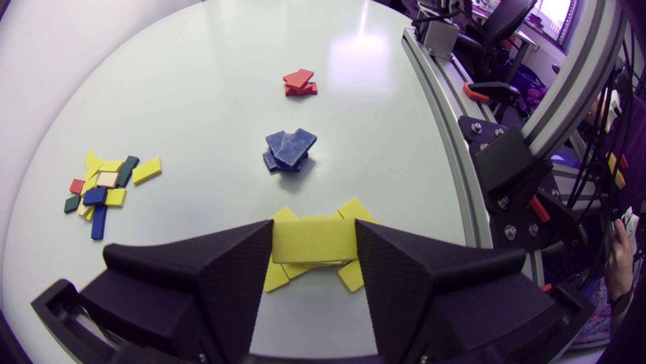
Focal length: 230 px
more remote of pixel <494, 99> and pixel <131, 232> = pixel <494, 99>
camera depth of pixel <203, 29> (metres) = 0.46
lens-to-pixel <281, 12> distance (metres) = 0.50
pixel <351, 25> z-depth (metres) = 0.45
